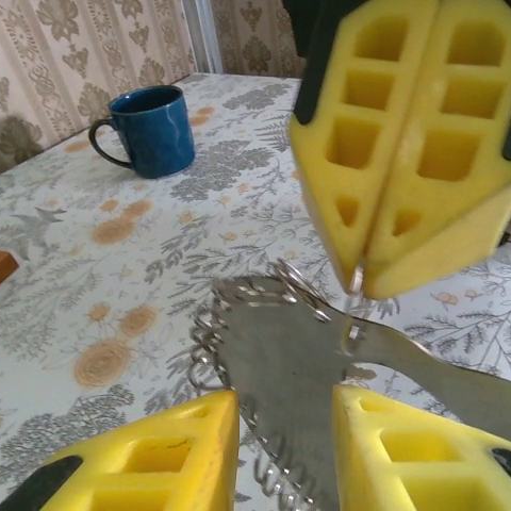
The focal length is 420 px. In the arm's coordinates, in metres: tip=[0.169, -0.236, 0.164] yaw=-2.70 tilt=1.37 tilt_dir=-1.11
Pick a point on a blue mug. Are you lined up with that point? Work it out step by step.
Blue mug: at (149, 117)
Where the gripper would land, going straight down: below the image
Gap right in the image ≈ -0.149 m
Gap up in the image ≈ 0.399 m
Image right, in the arm's axes = (cos(yaw), sin(yaw)) = (cos(-2.70), sin(-2.70)) = (-0.904, -0.427)
Image up, in the arm's axes = (-sin(yaw), cos(yaw)) = (0.427, -0.904)
Move = gap right × image right + gap up × image up = -0.149 × (-0.904, -0.427) + 0.399 × (0.427, -0.904) = (0.305, -0.297) m
New position = tip + move = (0.169, -0.236) + (0.305, -0.297) = (0.474, -0.533) m
Length of the move = √(0.305² + (-0.297)²) = 0.426 m
Lined up (within 0.02 m)? 0.426 ≥ 0.02, so no
